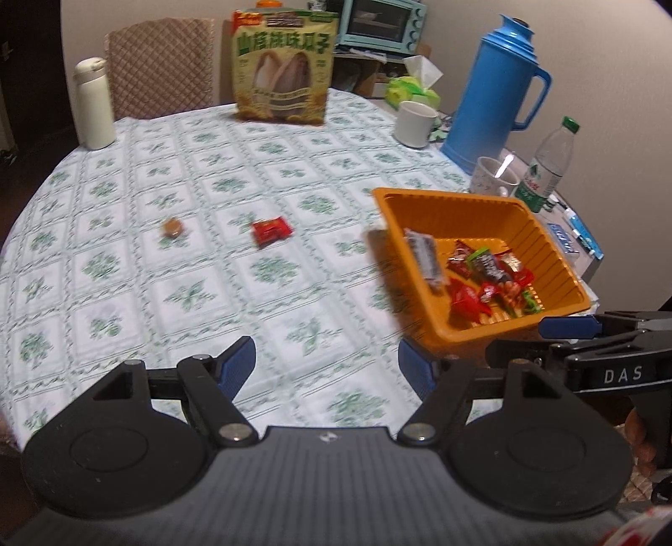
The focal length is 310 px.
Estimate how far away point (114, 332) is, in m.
0.261
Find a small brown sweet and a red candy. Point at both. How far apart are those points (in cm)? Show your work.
Small brown sweet: pixel (173, 227), depth ≈ 35.0 cm
Red candy: pixel (272, 230), depth ≈ 36.8 cm
Gap in the image plane ≈ 12.3 cm
Depth gap = 36.8 − 35.0 = 1.8 cm
Total distance = √(gap in the image plane² + depth gap²) = √(12.3² + 1.8²) = 12.4 cm
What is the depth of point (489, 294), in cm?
35.0
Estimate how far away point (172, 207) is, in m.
0.388
